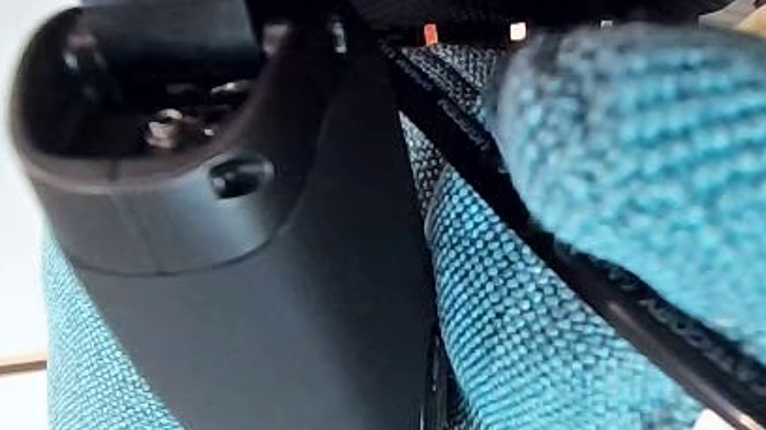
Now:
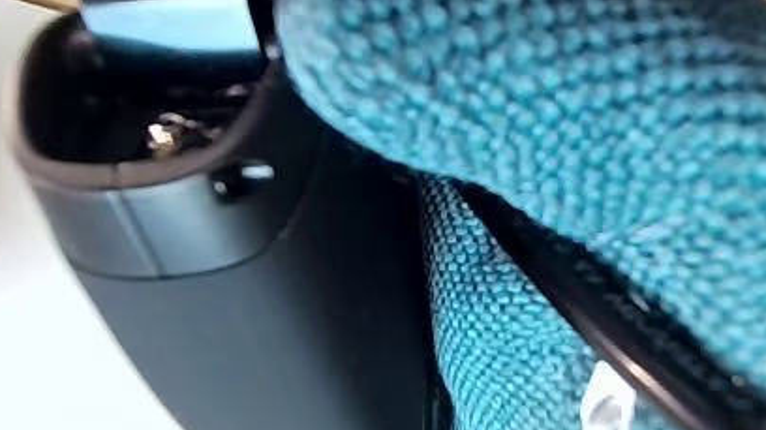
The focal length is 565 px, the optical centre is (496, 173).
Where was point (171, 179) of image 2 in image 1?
moved
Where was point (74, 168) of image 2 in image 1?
on the gripper
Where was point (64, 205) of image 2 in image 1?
on the gripper
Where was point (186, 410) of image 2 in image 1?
on the gripper
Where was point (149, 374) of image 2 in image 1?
on the gripper
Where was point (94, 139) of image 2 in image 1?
on the gripper
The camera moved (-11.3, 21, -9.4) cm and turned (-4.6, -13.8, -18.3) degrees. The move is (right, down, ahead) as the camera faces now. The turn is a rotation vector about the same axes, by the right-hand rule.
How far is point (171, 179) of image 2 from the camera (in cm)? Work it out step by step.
Match in image 1: it moved, so can't triangulate
Depth ≈ 5.1 cm
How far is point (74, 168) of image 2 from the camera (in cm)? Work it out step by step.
Match in image 1: it moves with the camera, so can't triangulate
Depth ≈ 5.3 cm
